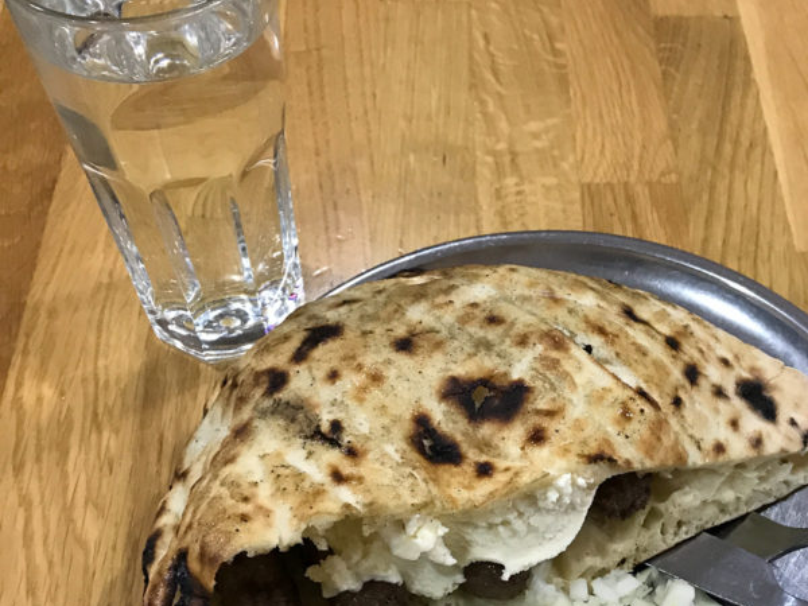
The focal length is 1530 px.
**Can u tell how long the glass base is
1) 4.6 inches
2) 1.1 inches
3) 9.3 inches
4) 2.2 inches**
4

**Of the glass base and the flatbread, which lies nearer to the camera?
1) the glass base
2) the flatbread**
2

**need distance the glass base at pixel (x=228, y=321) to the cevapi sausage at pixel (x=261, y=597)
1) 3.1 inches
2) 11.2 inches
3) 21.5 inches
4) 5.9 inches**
4

